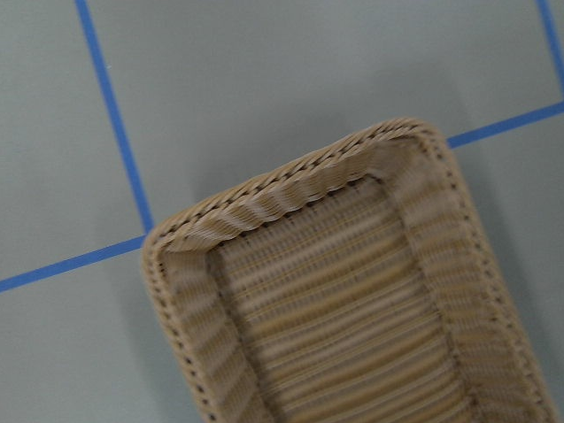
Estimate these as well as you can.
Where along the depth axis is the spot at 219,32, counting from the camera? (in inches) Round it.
Roughly 15in.
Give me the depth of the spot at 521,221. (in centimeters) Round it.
40cm from the camera.
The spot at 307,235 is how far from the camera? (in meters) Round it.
I'd say 0.36m.
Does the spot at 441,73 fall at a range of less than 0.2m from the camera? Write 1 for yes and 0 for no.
0
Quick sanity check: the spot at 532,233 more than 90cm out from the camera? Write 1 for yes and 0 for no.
0
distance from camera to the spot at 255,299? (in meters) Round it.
It's about 0.36m away.
